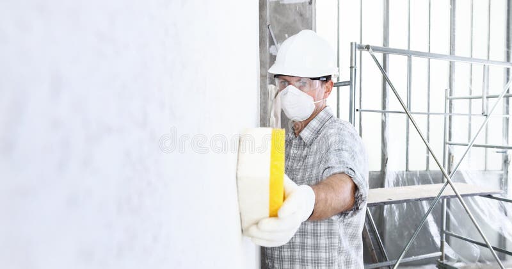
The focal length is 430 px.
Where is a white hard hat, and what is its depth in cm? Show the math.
Pixel: (305, 57)
Edges: (276, 57), (335, 57)
Apparent size = 335 − 276 = 59 px
Real size ≈ 23.7 cm
Depth = focal length × real size ÷ apparent size = 430 × 23.7 ÷ 59 = 172.7 cm
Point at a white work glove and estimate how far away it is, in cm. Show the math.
Pixel: (285, 217)
Edges: (259, 244), (310, 187)
Apparent size = √((310 − 259)² + (244 − 187)²) = 76 px
Real size ≈ 16.5 cm
Depth = focal length × real size ÷ apparent size = 430 × 16.5 ÷ 76 = 93.4 cm
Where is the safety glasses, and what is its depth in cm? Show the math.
Pixel: (299, 82)
Edges: (276, 82), (324, 80)
Apparent size = √((324 − 276)² + (82 − 80)²) = 48 px
Real size ≈ 19.6 cm
Depth = focal length × real size ÷ apparent size = 430 × 19.6 ÷ 48 = 175.6 cm
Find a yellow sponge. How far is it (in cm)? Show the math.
Pixel: (260, 174)
Edges: (256, 223), (265, 128)
Apparent size = √((265 − 256)² + (223 − 128)²) = 95 px
Real size ≈ 17.9 cm
Depth = focal length × real size ÷ apparent size = 430 × 17.9 ÷ 95 = 81.0 cm
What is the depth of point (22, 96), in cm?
45.5
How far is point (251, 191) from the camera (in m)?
0.800
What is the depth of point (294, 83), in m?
1.741
